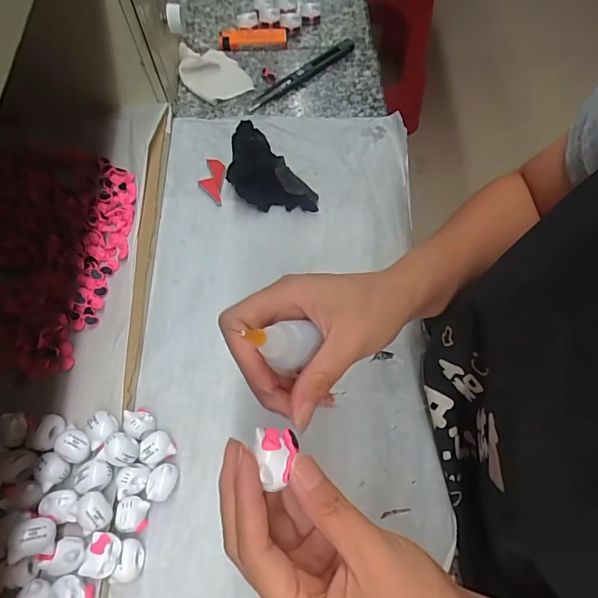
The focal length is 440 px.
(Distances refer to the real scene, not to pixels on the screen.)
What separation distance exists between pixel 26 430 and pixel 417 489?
0.946ft

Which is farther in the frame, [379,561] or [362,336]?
[362,336]

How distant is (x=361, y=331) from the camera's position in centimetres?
22.9

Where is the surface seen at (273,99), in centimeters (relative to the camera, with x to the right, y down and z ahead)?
(-2.8, -22.1, 48.7)

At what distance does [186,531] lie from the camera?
31.5 cm

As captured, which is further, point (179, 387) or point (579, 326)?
point (179, 387)

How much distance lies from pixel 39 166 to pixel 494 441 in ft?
1.465

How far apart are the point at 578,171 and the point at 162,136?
36.6cm

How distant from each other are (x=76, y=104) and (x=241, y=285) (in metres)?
0.254

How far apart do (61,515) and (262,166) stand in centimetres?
32.5

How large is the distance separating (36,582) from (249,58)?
53.0 cm

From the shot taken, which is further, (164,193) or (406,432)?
(164,193)

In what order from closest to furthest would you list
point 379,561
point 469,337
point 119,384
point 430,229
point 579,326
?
point 379,561 → point 579,326 → point 469,337 → point 119,384 → point 430,229

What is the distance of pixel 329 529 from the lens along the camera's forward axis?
18.4cm

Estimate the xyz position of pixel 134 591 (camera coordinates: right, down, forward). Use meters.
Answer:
(-0.112, 0.200, 0.301)

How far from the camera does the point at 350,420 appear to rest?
0.344m

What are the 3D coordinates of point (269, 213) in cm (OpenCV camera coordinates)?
(-2.8, -8.2, 42.4)

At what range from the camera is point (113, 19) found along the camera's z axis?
1.244 feet

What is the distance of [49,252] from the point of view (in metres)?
0.378

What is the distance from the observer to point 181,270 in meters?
0.398

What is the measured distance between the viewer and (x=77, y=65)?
0.415m

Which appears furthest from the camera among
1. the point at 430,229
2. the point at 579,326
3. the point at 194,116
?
the point at 430,229

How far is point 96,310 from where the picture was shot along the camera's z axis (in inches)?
14.34
